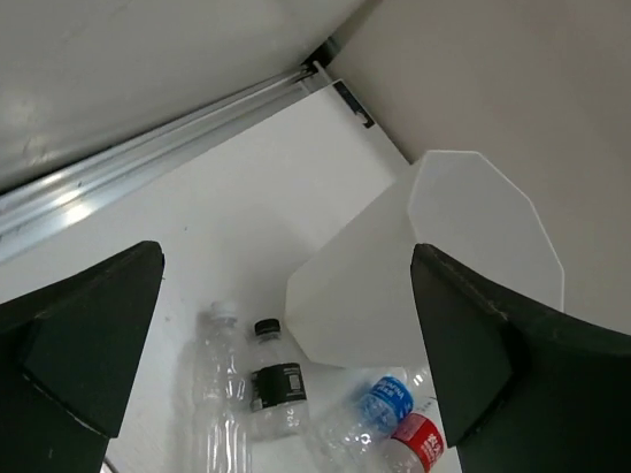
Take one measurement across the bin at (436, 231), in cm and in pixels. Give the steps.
Physical size ≈ 32.8 cm
Opposite edges: (285, 311), (537, 214)
Apparent size = sqrt((537 - 285)^2 + (311 - 214)^2) = 270 px
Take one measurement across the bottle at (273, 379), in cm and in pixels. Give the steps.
Physical size ≈ 5.7 cm
Opposite edges: (252, 379), (301, 379)
Apparent size = 301 - 252 = 49 px
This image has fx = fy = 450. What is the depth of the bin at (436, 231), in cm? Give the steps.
Depth = focal length * physical size / apparent size = 450 * 32.8 / 270 = 54.7 cm
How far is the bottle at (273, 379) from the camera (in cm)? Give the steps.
Depth = focal length * physical size / apparent size = 450 * 5.7 / 49 = 52.3 cm
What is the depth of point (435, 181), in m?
0.50
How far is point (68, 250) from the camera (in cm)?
50.8
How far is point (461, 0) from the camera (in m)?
0.69
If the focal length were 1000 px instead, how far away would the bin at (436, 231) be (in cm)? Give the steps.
Depth = focal length * physical size / apparent size = 1000 * 32.8 / 270 = 121.5 cm
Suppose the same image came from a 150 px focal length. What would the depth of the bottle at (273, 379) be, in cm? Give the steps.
Depth = focal length * physical size / apparent size = 150 * 5.7 / 49 = 17.4 cm
